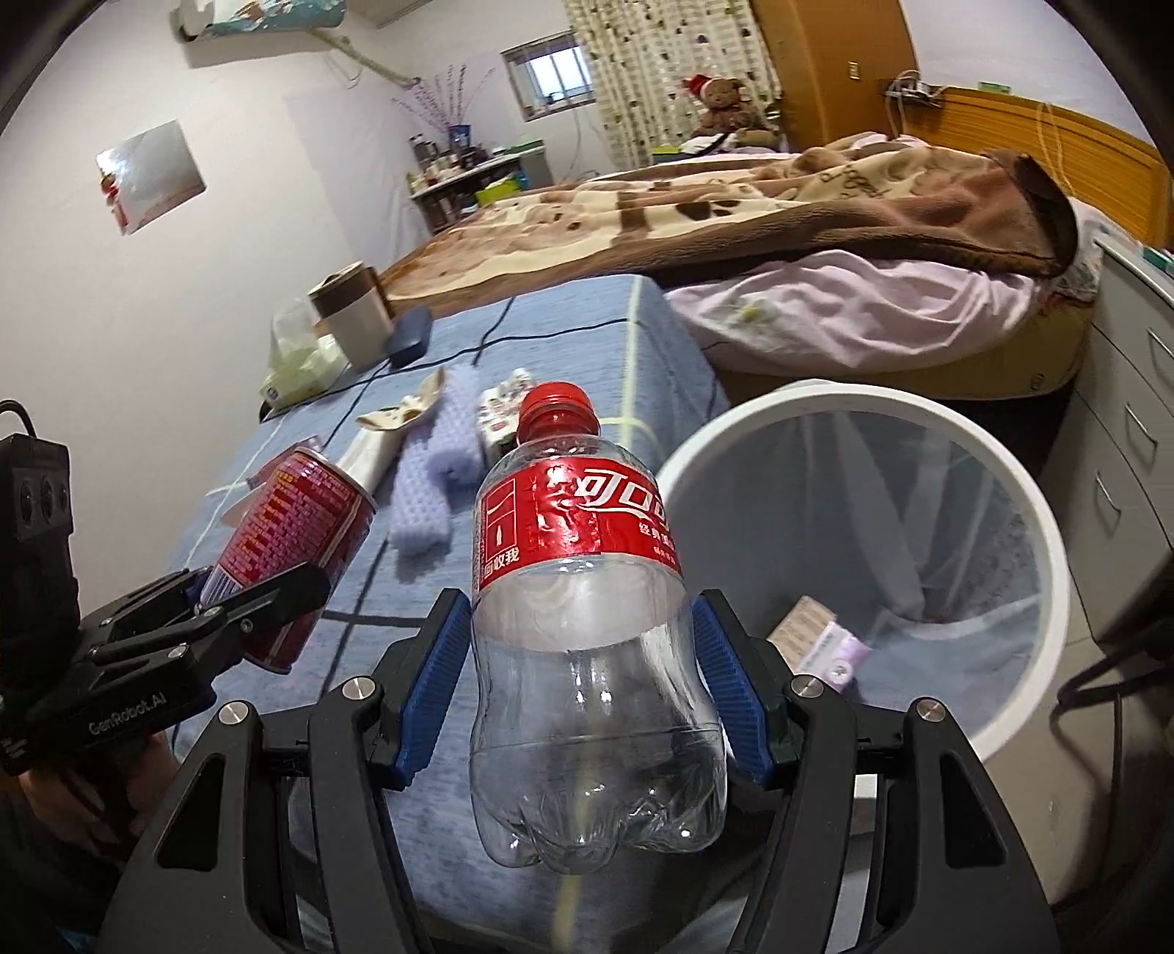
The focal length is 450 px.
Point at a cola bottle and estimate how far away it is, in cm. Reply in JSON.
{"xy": [596, 750], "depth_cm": 8.4}
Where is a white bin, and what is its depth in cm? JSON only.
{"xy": [870, 501], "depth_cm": 28.3}
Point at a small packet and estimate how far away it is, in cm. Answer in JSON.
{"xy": [808, 637], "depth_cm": 26.8}
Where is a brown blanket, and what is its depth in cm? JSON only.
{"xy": [682, 223], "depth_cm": 80.8}
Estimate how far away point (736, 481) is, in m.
0.277
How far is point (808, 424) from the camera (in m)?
0.270
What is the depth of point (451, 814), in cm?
15.4
